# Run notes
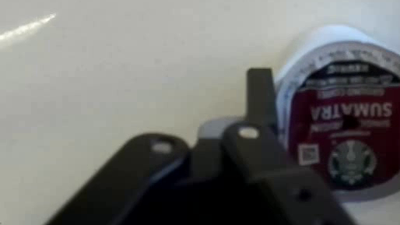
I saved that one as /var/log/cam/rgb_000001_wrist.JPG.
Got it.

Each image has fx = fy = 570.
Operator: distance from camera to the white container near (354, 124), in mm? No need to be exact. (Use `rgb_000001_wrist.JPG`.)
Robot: ~162 mm
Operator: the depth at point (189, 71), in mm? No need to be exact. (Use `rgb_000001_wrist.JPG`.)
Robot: ~205 mm
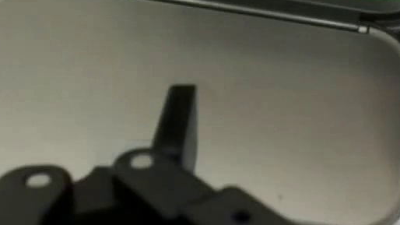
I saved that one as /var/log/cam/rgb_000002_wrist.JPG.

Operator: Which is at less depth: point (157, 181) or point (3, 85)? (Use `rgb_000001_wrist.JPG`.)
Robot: Point (157, 181)
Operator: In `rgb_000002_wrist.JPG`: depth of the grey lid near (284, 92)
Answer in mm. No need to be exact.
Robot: ~290 mm
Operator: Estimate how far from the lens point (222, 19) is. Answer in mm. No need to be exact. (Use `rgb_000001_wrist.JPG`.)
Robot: ~195 mm
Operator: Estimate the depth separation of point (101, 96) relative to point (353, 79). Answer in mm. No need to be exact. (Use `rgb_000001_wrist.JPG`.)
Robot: ~55 mm
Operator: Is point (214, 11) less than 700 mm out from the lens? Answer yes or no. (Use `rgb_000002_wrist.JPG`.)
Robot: Yes
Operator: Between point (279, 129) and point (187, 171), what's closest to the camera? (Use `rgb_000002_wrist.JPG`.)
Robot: Point (187, 171)
